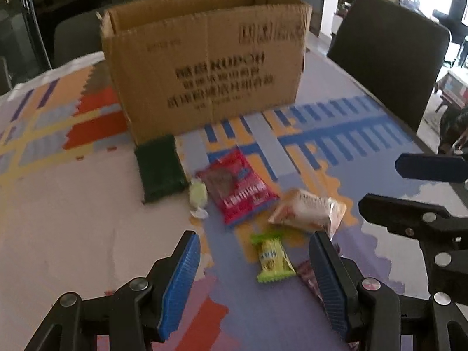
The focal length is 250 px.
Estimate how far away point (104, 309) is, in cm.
6.5
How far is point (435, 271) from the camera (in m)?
0.070
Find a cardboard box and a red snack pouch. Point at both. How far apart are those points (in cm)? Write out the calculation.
Cardboard box: at (192, 59), depth ≈ 23.8 cm
Red snack pouch: at (235, 188), depth ≈ 24.1 cm
Gap across the image ≈ 13.9 cm
Depth gap = 24.1 - 23.8 = 0.3 cm
Total distance = √(gap across the image² + depth gap²) = √(13.9² + 0.3²) = 13.9 cm
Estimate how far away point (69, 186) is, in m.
0.252
